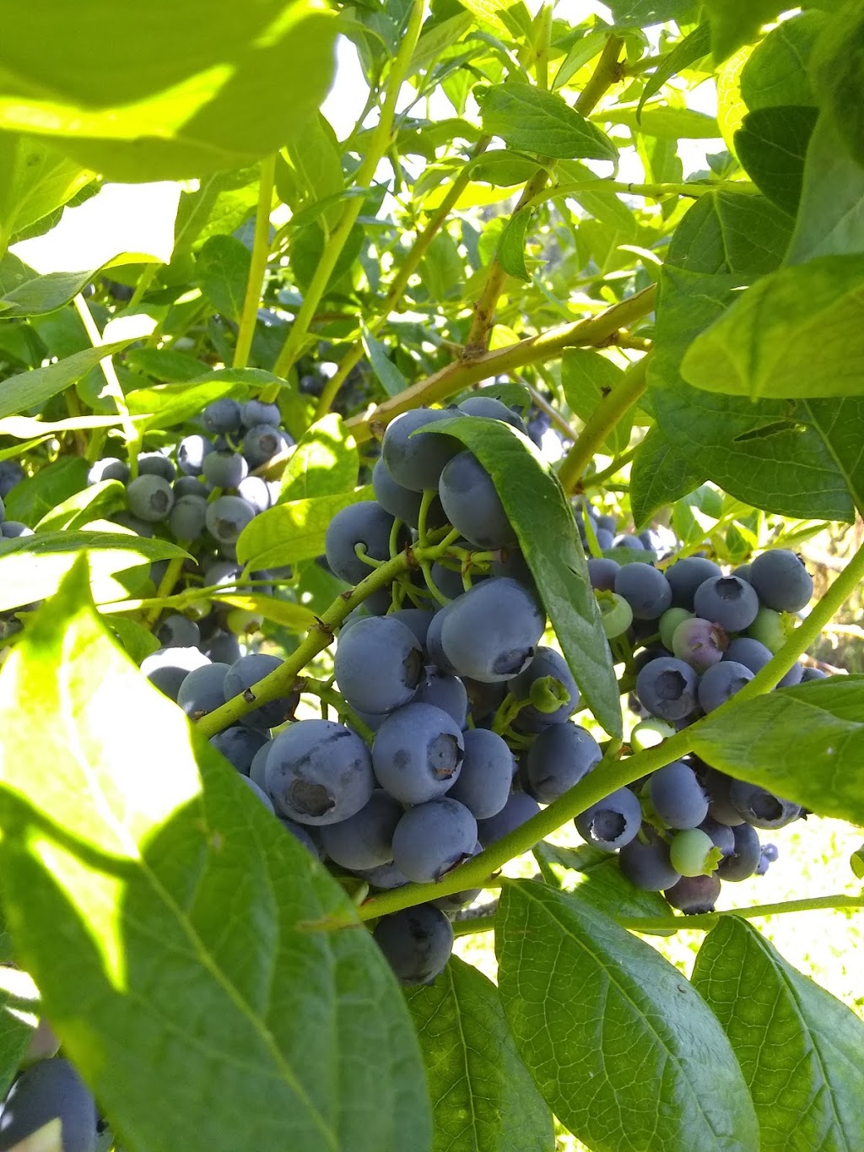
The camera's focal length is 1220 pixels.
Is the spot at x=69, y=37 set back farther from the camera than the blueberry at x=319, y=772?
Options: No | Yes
No

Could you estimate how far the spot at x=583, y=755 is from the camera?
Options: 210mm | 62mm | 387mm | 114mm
210mm

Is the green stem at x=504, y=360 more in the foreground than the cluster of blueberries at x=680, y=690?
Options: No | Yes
No

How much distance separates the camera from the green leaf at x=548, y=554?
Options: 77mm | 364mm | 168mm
168mm

